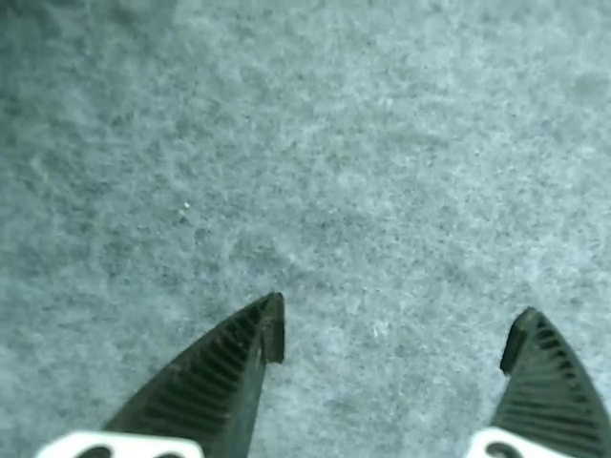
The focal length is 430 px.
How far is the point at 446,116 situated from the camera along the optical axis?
136 millimetres

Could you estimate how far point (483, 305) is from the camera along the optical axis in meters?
0.138

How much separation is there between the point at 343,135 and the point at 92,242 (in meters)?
0.081

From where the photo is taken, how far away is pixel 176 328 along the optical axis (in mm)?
129

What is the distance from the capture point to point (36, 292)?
0.124 m

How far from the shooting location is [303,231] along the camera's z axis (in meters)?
0.131

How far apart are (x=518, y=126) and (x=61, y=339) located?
0.154 m

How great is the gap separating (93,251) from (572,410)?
125 mm

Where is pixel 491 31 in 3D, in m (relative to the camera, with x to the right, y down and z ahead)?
(0.055, -0.063, 0.137)

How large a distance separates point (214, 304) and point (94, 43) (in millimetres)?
84

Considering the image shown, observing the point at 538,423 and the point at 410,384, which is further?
the point at 410,384

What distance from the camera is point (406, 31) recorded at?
134 mm

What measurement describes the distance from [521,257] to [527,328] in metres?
0.042

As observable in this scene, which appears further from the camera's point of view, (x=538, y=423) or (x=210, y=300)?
(x=210, y=300)

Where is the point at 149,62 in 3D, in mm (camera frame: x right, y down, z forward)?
(-49, -49, 126)

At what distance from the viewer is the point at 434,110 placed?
13.5 cm

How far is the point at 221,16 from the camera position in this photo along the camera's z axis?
12.8 cm

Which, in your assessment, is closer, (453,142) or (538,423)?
(538,423)

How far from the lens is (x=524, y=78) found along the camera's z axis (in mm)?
138

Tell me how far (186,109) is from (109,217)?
3.9cm

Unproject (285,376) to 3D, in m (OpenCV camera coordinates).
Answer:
(-0.009, 0.045, 0.132)
